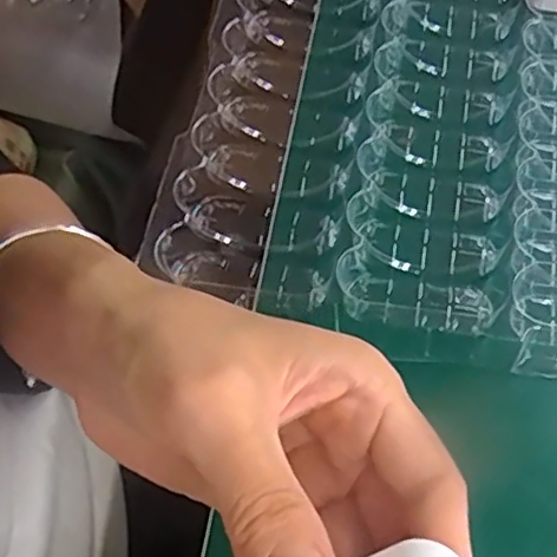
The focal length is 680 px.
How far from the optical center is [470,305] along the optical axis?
0.30 m

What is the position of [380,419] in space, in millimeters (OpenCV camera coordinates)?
(29, 40, 189)

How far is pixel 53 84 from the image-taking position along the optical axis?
1.08m

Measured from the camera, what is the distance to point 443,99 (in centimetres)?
36.3

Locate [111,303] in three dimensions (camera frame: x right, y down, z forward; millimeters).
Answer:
(-45, 8, 213)

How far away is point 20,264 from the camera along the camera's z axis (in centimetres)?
28.8

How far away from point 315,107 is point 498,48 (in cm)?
10.9

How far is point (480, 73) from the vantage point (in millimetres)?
368

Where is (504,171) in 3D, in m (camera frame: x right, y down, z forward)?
(0.116, -0.055, 0.337)

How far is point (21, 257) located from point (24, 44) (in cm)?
84.2

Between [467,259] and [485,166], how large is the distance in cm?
5.8

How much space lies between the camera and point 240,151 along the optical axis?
35.5 cm

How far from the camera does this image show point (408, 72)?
371mm

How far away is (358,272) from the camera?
1.032ft

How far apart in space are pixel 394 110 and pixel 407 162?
0.104ft

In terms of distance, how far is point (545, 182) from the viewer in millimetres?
331

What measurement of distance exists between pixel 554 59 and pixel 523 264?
138 millimetres
